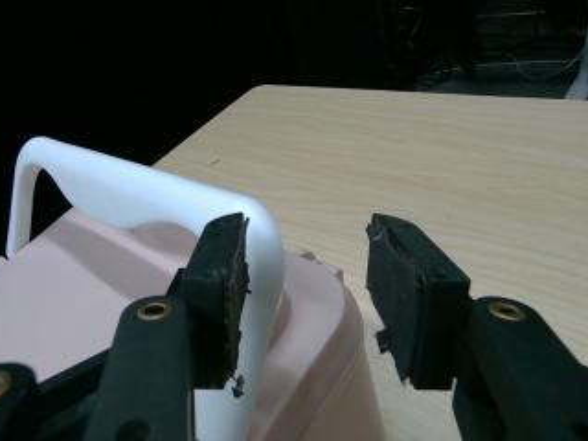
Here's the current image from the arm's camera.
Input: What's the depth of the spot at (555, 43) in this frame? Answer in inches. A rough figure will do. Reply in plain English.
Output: The distance from the camera to the spot at (555, 43) is 70 inches.
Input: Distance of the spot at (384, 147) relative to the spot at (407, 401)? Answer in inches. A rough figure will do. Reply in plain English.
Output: A string stretched from the spot at (407, 401) to the spot at (384, 147) would measure 12 inches.
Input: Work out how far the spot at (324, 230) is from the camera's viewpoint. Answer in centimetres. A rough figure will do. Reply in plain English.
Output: The camera sees the spot at (324, 230) at a depth of 40 centimetres.
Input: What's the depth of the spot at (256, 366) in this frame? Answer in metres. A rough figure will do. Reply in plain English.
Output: The camera is separated from the spot at (256, 366) by 0.11 metres.
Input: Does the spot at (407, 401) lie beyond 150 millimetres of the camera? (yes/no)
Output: yes
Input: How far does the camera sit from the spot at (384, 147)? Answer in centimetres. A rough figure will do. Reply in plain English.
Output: Measured from the camera, the spot at (384, 147) is 48 centimetres away.
